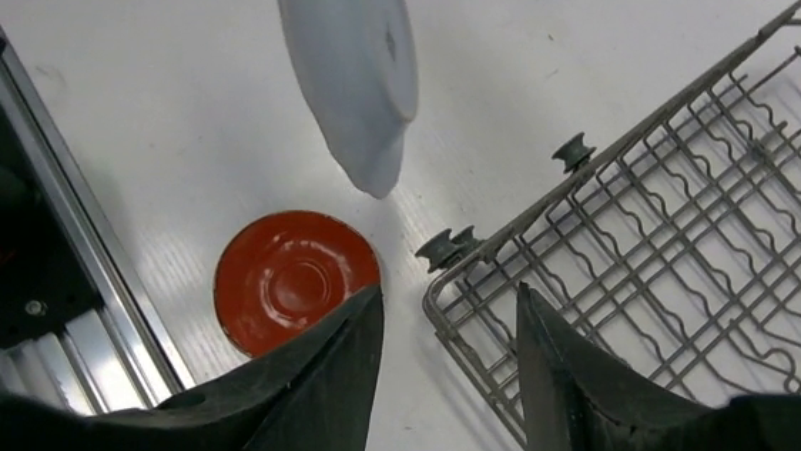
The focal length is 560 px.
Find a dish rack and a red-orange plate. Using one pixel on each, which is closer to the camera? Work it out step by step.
Dish rack: pixel (727, 250), depth ~ 47.8 cm
Red-orange plate: pixel (292, 264), depth ~ 42.3 cm
Comparison: 42.3 < 47.8
Closer to the camera: red-orange plate
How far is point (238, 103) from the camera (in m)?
0.465
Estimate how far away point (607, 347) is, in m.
0.441
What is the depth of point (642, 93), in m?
0.516
